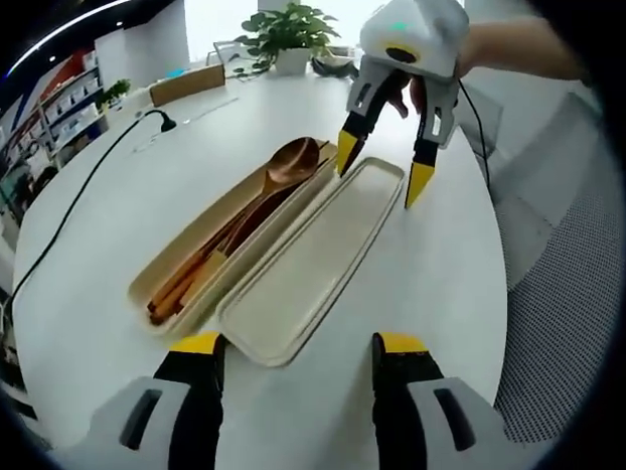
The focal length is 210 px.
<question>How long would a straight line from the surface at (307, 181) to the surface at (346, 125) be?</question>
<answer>7.6 cm</answer>
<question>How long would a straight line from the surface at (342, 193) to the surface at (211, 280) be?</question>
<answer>14.3 cm</answer>
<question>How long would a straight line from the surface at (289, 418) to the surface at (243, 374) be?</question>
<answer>3.9 cm</answer>
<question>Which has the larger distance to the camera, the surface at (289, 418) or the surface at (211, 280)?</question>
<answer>the surface at (211, 280)</answer>
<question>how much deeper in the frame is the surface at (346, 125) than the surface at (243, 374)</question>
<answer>8.6 cm</answer>
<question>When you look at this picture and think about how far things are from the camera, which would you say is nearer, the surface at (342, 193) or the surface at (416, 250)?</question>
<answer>the surface at (416, 250)</answer>
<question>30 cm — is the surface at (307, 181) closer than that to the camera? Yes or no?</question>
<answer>yes</answer>
